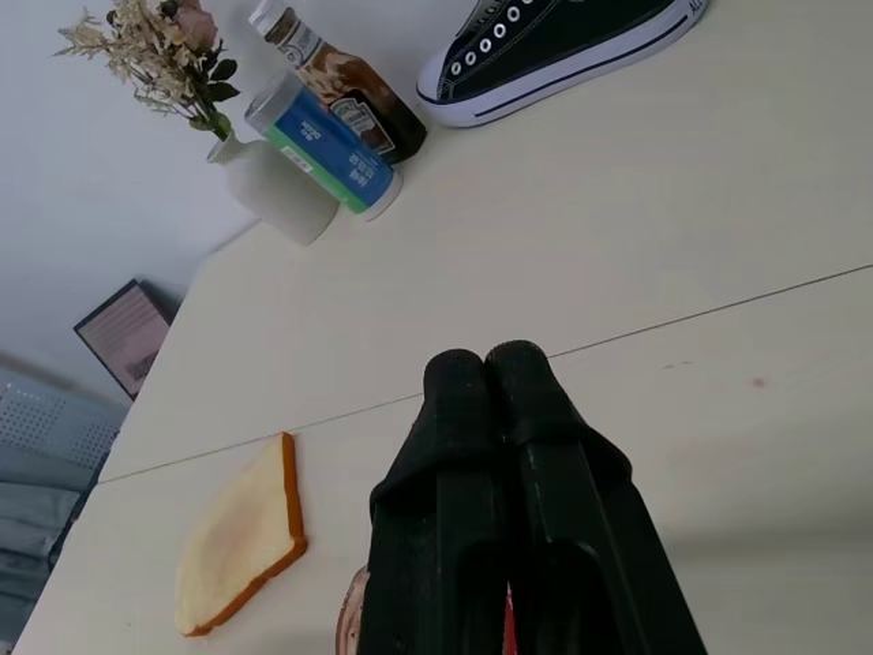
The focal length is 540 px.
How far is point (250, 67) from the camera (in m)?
0.577
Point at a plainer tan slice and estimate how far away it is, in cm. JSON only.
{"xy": [239, 538], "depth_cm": 38.8}
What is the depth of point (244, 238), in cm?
80.0
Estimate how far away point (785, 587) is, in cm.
18.1
